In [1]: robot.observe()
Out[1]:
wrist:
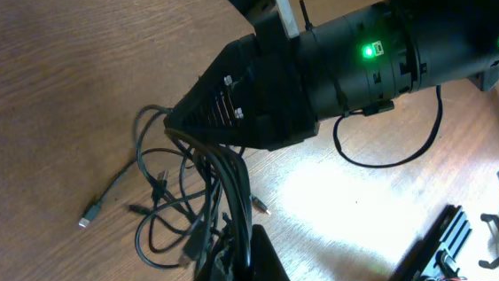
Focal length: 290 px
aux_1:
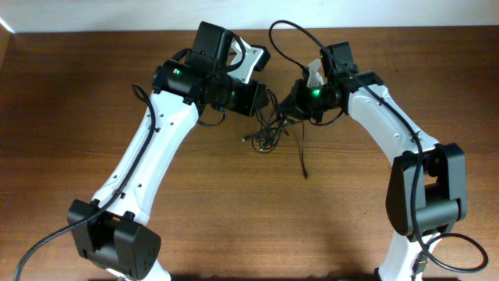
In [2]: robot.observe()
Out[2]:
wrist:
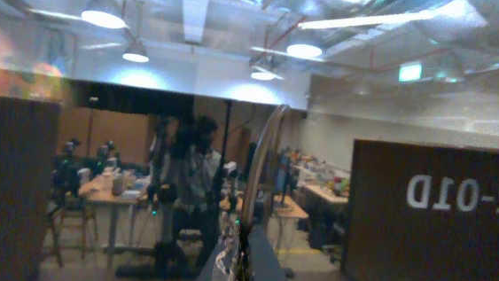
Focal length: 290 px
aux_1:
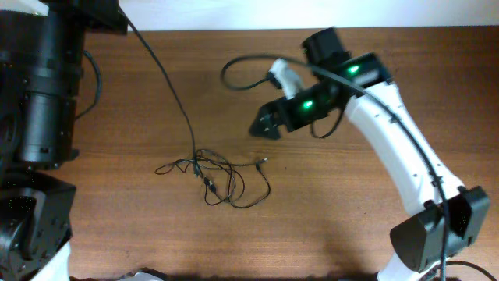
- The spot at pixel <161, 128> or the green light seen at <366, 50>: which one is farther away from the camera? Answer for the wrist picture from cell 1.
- In terms of distance to the camera, between the spot at pixel <161, 128> and the green light seen at <366, 50> the larger belongs to the spot at pixel <161, 128>.
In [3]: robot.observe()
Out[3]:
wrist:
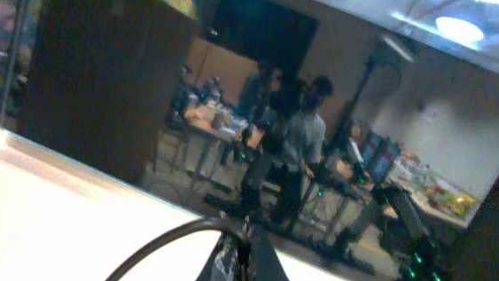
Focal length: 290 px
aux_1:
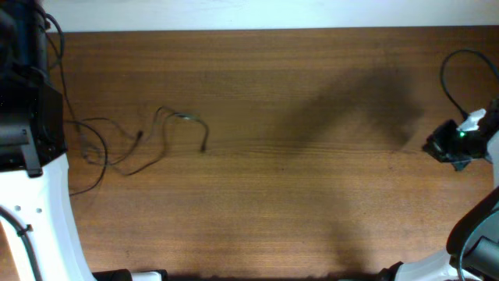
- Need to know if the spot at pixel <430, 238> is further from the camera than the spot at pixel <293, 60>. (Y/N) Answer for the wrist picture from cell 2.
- Y
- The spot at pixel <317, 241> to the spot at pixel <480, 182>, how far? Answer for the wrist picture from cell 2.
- Taking depth into account, the spot at pixel <317, 241> and the spot at pixel <480, 182> are 475 mm apart.
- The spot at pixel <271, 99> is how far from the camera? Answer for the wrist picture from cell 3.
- The spot at pixel <271, 99> lies at roughly 614 mm from the camera.
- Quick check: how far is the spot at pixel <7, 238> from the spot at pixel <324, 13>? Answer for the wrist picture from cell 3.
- Measured point to point, the spot at pixel <7, 238> and the spot at pixel <324, 13> are 709 mm apart.
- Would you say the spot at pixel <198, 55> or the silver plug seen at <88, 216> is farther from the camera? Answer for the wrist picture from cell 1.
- Seen from the camera, of the spot at pixel <198, 55> and the silver plug seen at <88, 216> the further one is the spot at pixel <198, 55>.
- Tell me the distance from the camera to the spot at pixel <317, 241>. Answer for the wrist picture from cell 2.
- The distance from the camera to the spot at pixel <317, 241> is 688 mm.
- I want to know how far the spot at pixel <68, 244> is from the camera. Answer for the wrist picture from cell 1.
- The spot at pixel <68, 244> is at a depth of 275 mm.
